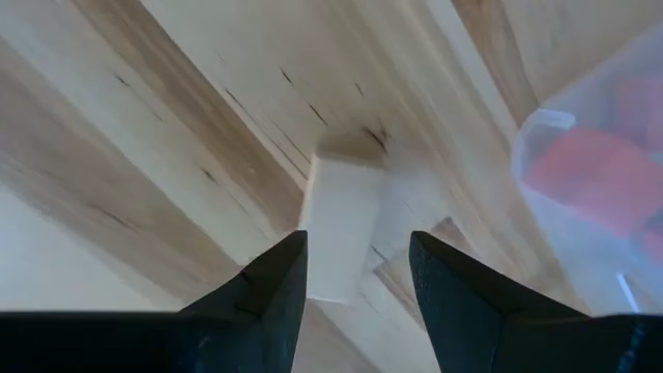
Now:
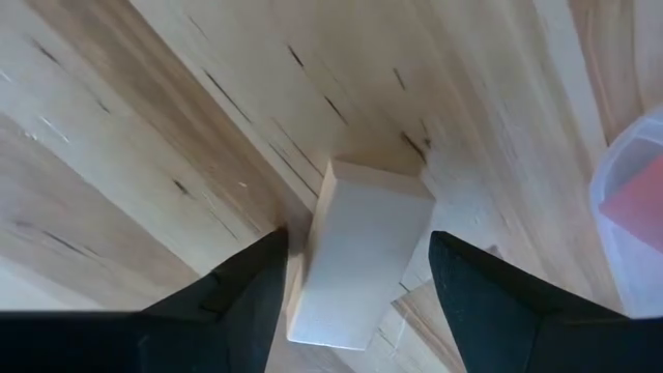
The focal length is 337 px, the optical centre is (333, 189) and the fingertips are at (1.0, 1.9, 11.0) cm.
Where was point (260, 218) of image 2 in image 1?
[265, 197]
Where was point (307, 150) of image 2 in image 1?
[297, 143]
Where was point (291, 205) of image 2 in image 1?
[287, 186]
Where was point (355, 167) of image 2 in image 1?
[333, 155]
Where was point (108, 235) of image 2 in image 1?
[153, 215]
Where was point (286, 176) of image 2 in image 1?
[283, 164]
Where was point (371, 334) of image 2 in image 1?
[354, 294]
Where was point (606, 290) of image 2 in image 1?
[546, 254]
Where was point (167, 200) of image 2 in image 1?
[200, 187]
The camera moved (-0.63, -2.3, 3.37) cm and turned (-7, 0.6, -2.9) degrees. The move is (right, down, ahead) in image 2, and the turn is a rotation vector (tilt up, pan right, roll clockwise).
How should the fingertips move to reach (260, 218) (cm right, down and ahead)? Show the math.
Same point in image 1: (265, 197)
Lens distortion: small
Without the rotation = (265, 197) rotated by (7, -0.6, 2.9) degrees = (262, 152)
Shift in y = 152 − 218 = -66 px
Pixels from centre = 152 − 189 = -37 px
Depth = (focal length × move down − pixels from centre × move ahead) ÷ shift = (337 × (-2.3) − (-37) × 3.37) ÷ (-66) = (-775.1 − (-124.69)) ÷ (-66) = -650.41 ÷ (-66) = 9.9 cm
Right of the camera = (x − centre x) × depth ÷ focal length = (260 − 333) × 9.9 ÷ 337 = -2.1 cm
Down from the camera = (y − centre y) × depth ÷ focal length = (218 − 189) × 9.9 ÷ 337 = 0.9 cm
From the fingertips = (right, down, depth) − fingertips = (-2.1, 0.9, 9.9) − (1.0, 1.9, 11.0) = (-3.1, -1.0, -1.1) cm
Between the fingers? maybe
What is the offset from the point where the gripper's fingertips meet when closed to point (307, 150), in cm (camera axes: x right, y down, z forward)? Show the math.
Same point in image 1: (297, 143)
Lens distortion: small
Without the rotation = (297, 143) rotated by (7, -0.6, 2.9) degrees = (296, 98)
Shift in y = 98 − 150 = -52 px
Pixels from centre = 98 − 189 = -91 px
Depth = (focal length × move down − pixels from centre × move ahead) ÷ shift = (337 × (-2.3) − (-91) × 3.37) ÷ (-52) = (-775.1 − (-306.67)) ÷ (-52) = -468.43 ÷ (-52) = 9.0 cm
Right of the camera = (x − centre x) × depth ÷ focal length = (307 − 333) × 9.0 ÷ 337 = -0.7 cm
Down from the camera = (y − centre y) × depth ÷ focal length = (150 − 189) × 9.0 ÷ 337 = -1.0 cm
From the fingertips = (right, down, depth) − fingertips = (-0.7, -1.0, 9.0) − (1.0, 1.9, 11.0) = (-1.7, -2.9, -2.0) cm
Between the fingers? no
